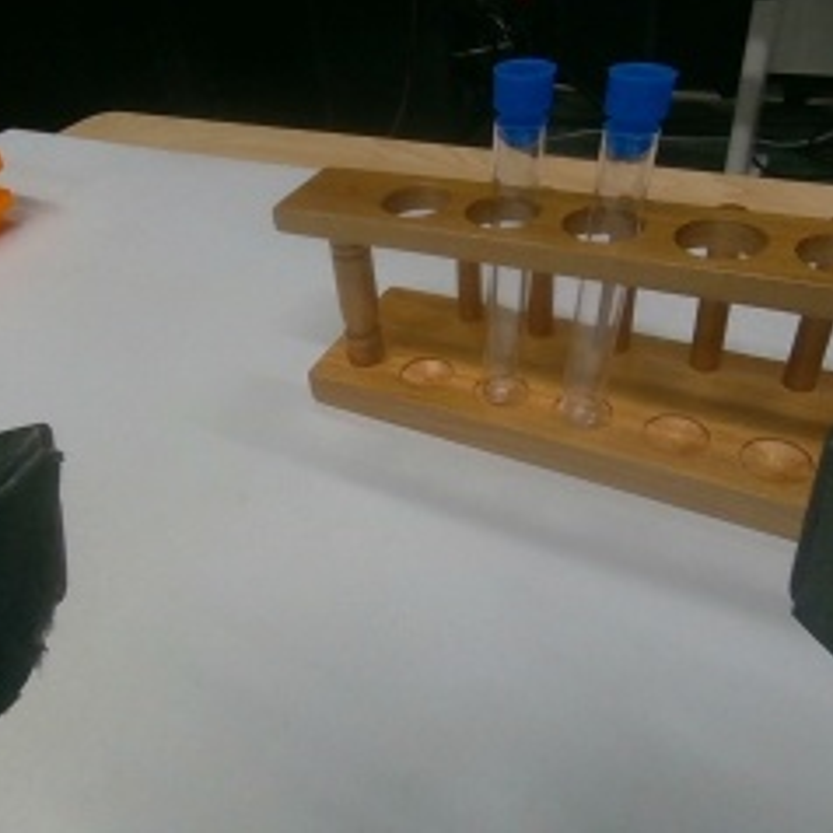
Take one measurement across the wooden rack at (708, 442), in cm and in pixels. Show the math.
Real span ≈ 9.1 cm
Opposite edges: (668, 503), (698, 207)
Apparent span = √((698 - 668)² + (503 - 207)²) = 298 px
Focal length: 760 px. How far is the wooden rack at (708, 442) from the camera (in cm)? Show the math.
Distance from the camera = focal length · real span / apparent span = 760 · 9.1 / 298 = 23.2 cm
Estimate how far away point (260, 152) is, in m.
0.57
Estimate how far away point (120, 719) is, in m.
0.21
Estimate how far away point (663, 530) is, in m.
0.23
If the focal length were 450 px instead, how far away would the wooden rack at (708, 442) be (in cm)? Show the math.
Distance from the camera = focal length · real span / apparent span = 450 · 9.1 / 298 = 13.7 cm
